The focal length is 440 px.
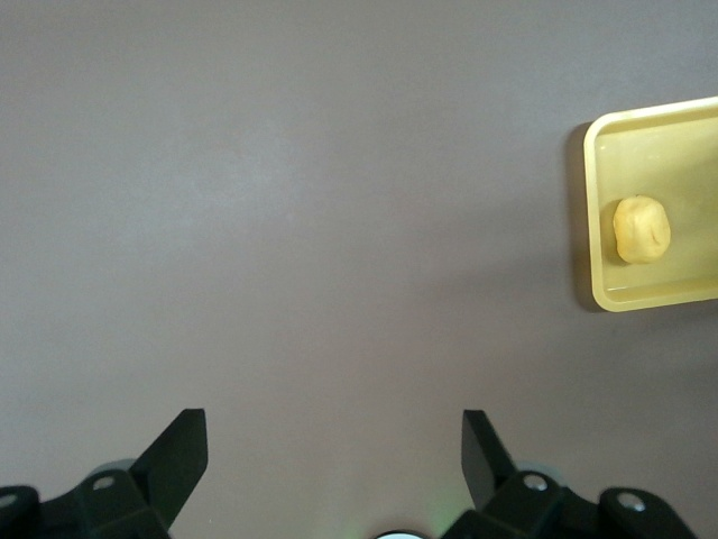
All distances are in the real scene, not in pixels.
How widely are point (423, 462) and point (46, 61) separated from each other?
30.56 inches

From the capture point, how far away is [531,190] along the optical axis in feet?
1.933

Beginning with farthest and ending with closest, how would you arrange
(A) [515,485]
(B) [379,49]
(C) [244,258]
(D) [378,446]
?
(D) [378,446] → (C) [244,258] → (B) [379,49] → (A) [515,485]

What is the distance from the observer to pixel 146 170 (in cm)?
60.0

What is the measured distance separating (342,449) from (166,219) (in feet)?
1.404

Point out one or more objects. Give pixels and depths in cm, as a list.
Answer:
- tray (606,293): 60.4 cm

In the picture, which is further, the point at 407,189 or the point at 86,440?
the point at 86,440

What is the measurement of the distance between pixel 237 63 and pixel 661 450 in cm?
82.3

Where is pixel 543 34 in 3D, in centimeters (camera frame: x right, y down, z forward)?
(23.2, -30.8, 55.3)

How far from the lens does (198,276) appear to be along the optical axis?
2.048 feet

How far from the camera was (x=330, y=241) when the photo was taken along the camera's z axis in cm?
61.0

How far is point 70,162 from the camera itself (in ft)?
1.972

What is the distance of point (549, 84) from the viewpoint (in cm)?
56.3

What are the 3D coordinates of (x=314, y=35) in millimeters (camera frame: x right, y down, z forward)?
(-62, -311, 562)

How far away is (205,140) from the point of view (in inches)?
23.25

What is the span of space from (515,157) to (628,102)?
0.160 meters

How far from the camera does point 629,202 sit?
0.566 meters

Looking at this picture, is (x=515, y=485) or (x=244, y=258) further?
(x=244, y=258)
